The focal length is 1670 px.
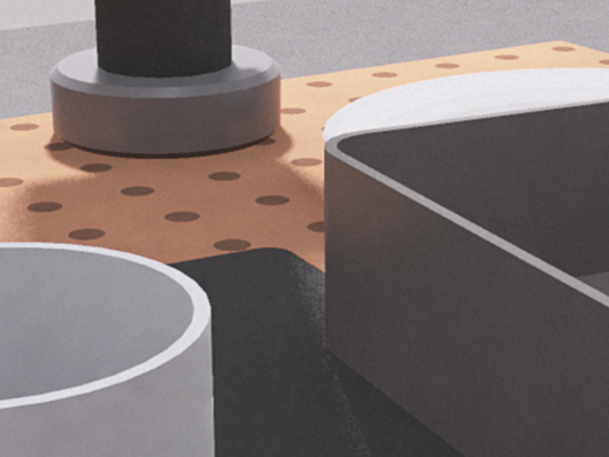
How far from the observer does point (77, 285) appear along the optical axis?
1.158 feet

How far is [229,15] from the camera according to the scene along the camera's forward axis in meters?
0.823

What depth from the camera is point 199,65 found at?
0.811m

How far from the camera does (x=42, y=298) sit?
14.00 inches

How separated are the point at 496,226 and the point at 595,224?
4.4 cm

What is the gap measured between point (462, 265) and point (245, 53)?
15.90 inches

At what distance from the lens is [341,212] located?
1.780 feet

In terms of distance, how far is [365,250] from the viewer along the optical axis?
1.738ft

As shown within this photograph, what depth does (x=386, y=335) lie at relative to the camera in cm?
52.5

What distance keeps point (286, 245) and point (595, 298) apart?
10.73 inches

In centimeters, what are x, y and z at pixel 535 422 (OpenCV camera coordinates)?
(6.2, 5.2, 44.9)

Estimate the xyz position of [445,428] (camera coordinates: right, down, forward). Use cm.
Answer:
(4.2, 6.0, 49.7)

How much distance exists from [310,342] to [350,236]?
0.053m

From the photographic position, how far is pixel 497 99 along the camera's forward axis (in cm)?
85.4

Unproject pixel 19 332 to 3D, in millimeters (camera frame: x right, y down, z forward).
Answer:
(-61, 22, 358)

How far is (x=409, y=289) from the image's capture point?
1.660 feet
